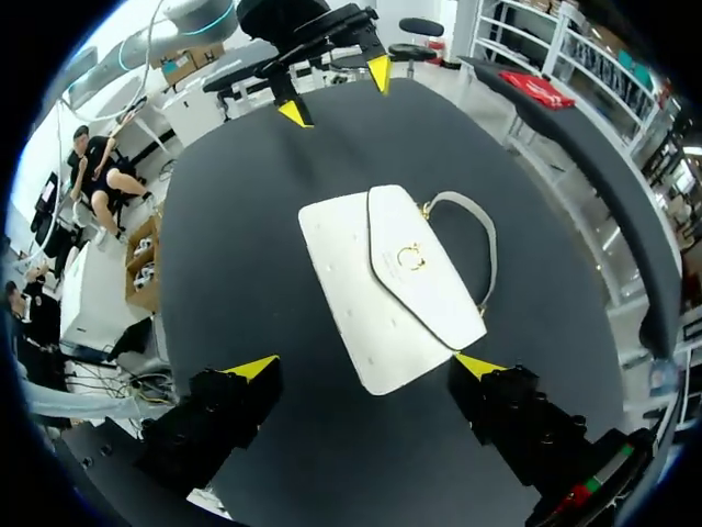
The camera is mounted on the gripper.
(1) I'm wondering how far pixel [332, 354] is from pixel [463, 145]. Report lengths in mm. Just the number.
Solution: 423
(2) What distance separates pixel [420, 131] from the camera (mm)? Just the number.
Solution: 382
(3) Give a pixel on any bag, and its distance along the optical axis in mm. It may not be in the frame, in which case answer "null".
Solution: [384, 286], 201 millimeters
